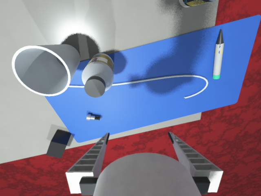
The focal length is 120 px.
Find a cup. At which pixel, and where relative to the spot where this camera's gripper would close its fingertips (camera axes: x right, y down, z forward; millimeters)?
(46, 67), offset (-173, -111, 46)

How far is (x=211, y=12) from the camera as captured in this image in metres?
0.263

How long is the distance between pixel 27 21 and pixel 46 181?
6.933ft

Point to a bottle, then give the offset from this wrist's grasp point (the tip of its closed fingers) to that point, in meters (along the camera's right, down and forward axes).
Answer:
(98, 75), offset (-0.062, -0.089, 0.002)

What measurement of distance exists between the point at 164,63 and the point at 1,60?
1.203 ft

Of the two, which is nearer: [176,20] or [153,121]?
[176,20]

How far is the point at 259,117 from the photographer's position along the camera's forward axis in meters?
1.487

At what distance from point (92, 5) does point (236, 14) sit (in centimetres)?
114.8

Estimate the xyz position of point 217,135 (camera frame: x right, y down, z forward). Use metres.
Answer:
(1.123, 0.486, 1.572)

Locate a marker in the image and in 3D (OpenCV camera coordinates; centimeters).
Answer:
[218, 56], at (21.4, -10.0, 29.7)

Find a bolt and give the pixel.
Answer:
[92,117]

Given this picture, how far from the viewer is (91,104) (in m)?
0.340

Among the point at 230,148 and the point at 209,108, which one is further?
the point at 230,148

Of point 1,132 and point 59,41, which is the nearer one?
point 59,41

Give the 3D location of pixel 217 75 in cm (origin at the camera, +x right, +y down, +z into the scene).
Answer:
(23.0, -5.9, 32.2)

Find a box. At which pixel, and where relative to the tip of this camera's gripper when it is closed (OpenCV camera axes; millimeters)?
[58, 144], offset (-214, 76, 155)

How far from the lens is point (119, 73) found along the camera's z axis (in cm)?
30.5

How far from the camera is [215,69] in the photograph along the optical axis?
31.7 centimetres

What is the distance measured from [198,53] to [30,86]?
355mm

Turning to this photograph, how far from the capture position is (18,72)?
175 millimetres

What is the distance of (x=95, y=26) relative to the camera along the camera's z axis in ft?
0.824

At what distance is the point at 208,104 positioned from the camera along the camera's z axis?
391mm
